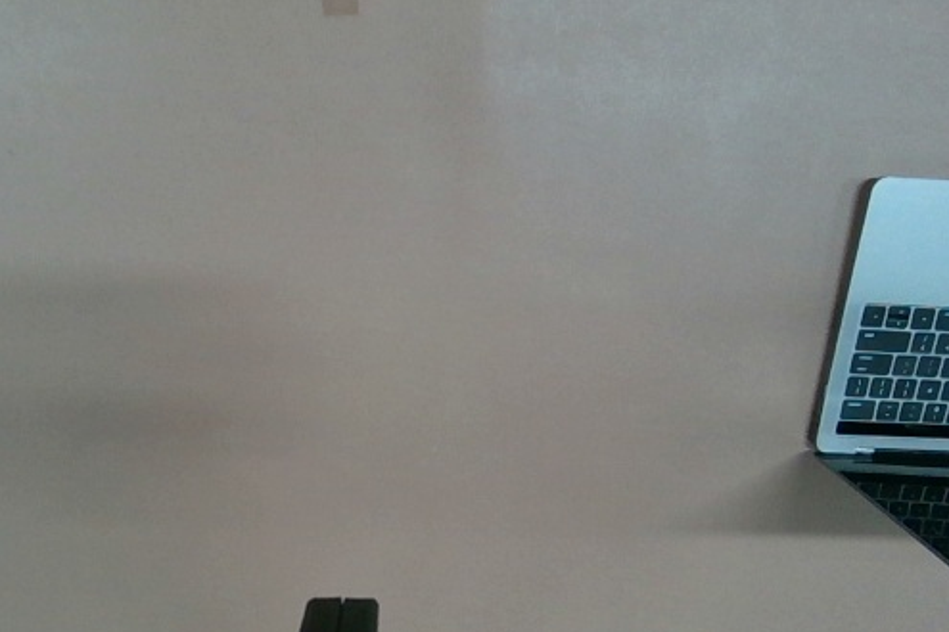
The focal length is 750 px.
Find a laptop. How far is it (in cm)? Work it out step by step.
Position in the image: (905, 414)
Edges: (904, 179), (904, 527)
Apparent size = 527 − 179 = 348 px
Real size ≈ 24.5 cm
Depth = focal length × real size ÷ apparent size = 750 × 24.5 ÷ 348 = 52.8 cm
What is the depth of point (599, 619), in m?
0.62
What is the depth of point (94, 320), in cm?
54.8
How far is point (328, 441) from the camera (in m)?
0.58
